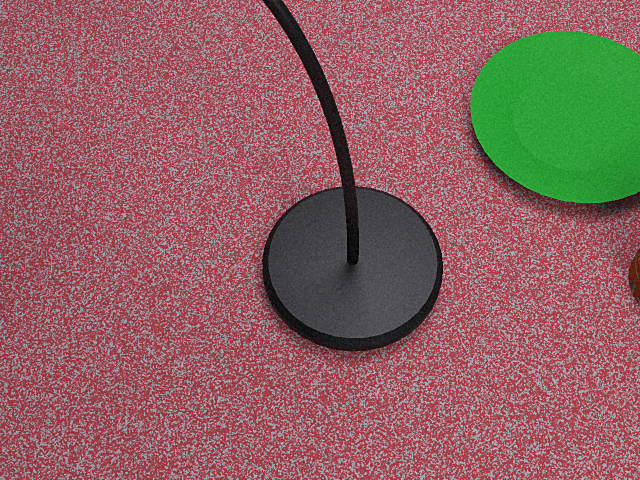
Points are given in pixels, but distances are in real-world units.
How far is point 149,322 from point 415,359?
0.202 metres

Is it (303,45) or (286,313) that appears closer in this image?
(303,45)

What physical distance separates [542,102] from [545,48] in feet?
0.169

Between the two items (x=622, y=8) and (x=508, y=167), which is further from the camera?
(x=622, y=8)

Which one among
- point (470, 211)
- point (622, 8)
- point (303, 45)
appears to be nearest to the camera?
point (303, 45)

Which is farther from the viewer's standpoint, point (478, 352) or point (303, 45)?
point (478, 352)

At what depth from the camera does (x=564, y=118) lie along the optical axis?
85.8 cm

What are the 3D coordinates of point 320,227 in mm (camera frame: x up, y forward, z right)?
(10, 791, 0)

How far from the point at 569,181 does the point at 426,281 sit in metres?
0.152

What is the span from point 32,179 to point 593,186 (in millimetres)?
452

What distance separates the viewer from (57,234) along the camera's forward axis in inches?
31.81

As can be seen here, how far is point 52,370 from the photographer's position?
0.753 meters

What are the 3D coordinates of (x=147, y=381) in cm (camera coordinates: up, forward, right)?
(-10.4, 75.0, -12.6)

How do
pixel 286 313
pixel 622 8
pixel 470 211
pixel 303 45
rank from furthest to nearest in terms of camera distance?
pixel 622 8 → pixel 470 211 → pixel 286 313 → pixel 303 45

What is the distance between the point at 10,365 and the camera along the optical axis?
2.477ft

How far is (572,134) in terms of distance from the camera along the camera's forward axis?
85.0 cm

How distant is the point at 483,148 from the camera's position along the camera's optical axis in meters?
0.828

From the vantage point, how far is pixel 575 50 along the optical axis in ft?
2.894

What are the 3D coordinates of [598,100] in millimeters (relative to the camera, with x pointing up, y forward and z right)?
(118, 867, 236)

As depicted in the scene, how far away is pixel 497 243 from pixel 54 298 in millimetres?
346

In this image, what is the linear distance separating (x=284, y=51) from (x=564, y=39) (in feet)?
0.796

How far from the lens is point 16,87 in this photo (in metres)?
0.876

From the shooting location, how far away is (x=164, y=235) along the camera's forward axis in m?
0.808
